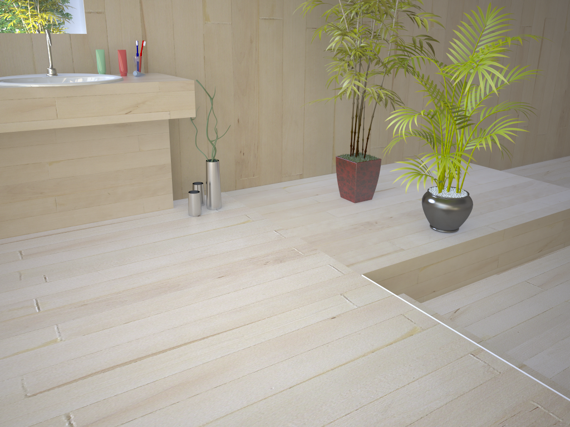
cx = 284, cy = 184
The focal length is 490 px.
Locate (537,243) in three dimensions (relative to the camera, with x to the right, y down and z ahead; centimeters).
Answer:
(148, 35, 288)

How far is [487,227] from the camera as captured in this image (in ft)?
8.78

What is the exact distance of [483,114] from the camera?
4482 mm

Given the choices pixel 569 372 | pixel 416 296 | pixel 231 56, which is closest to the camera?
pixel 569 372

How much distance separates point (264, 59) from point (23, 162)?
4.98 ft

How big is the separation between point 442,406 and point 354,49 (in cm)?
209

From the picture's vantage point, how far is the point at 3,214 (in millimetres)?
2426

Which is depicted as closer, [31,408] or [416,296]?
[31,408]

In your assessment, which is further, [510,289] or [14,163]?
[510,289]

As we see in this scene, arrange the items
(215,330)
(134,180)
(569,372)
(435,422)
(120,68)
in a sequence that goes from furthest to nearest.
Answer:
(134,180) > (120,68) > (569,372) > (215,330) > (435,422)

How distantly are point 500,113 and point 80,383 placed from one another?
4.28 m

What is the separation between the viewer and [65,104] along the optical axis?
2085 millimetres

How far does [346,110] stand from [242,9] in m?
1.08

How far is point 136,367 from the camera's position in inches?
59.9

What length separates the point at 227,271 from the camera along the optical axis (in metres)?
2.15

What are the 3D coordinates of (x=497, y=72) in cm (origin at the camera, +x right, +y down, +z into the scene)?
(85, -45, 198)

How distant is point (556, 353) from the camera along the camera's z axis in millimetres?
2045

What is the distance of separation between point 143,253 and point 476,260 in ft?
5.55

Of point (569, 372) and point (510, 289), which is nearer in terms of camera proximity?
point (569, 372)

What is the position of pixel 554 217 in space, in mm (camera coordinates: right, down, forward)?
(1590, 199, 2910)

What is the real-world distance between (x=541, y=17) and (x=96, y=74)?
407cm

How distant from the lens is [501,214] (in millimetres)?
2864

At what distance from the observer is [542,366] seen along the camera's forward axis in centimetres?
196
